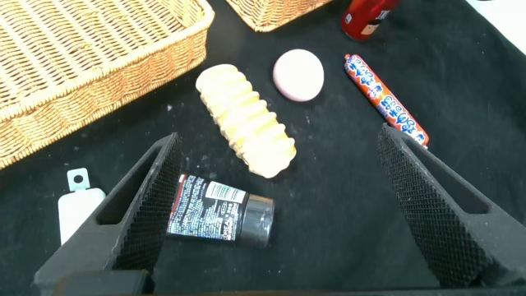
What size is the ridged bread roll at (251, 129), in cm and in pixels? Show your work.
Physical span ≈ 14.3 cm
Edges: (206, 70), (282, 169)
Span in pixels = √((282 - 206)² + (169 - 70)²) = 125 px
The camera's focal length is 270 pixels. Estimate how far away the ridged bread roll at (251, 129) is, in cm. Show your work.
Depth = focal length × physical span / span in pixels = 270 × 14.3 / 125 = 30.9 cm
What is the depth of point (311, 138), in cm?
34.7
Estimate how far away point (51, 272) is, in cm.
6.1
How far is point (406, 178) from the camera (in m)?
0.102
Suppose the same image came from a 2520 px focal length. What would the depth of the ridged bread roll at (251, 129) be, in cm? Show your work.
Depth = focal length × physical span / span in pixels = 2520 × 14.3 / 125 = 288.3 cm
